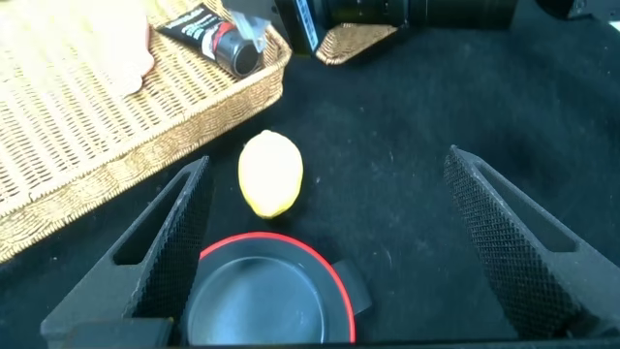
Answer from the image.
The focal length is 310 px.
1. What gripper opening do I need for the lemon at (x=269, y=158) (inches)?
2.4 in
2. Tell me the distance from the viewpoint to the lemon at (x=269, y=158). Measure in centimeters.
29.8 cm
